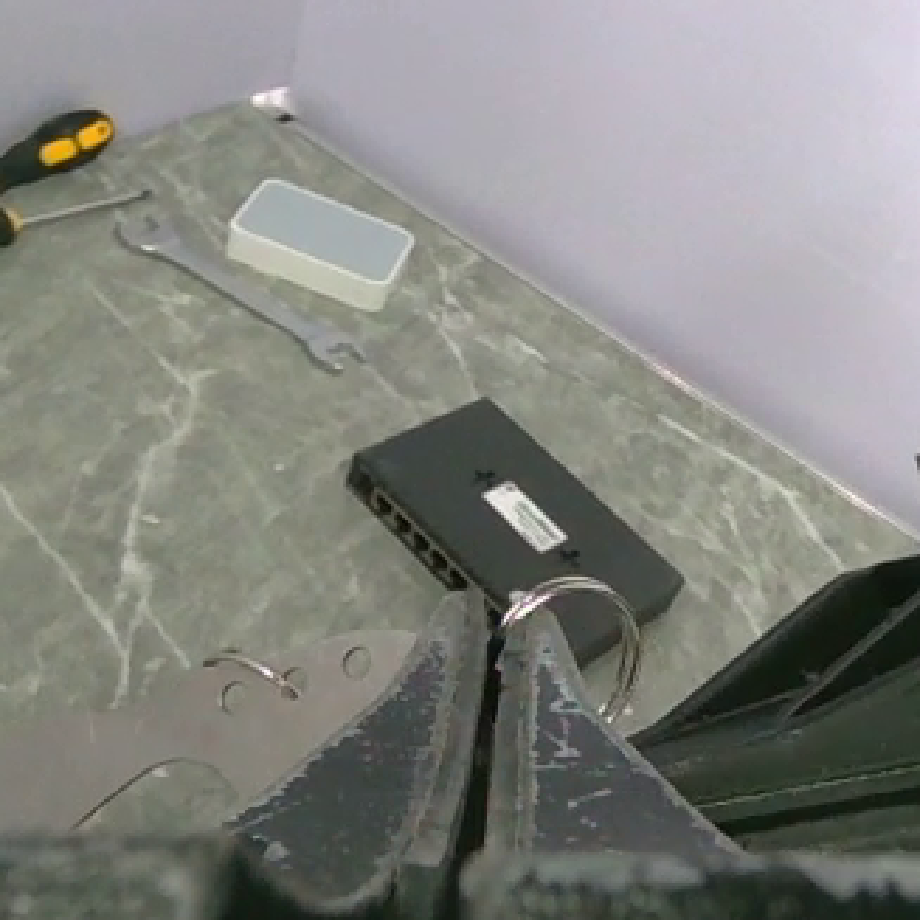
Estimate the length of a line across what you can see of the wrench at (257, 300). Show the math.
Real span: about 17.9 cm
Edges: (118, 216), (359, 362)
Span in pixels = sqrt((359 - 118)^2 + (362 - 216)^2) = 282 px
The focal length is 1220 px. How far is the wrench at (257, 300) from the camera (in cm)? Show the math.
Depth = focal length * real span / span in pixels = 1220 * 17.9 / 282 = 77.4 cm
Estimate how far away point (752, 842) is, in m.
0.16
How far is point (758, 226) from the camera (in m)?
0.80
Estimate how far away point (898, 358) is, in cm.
78.8
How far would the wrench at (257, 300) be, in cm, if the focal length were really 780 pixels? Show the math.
Depth = focal length * real span / span in pixels = 780 * 17.9 / 282 = 49.5 cm
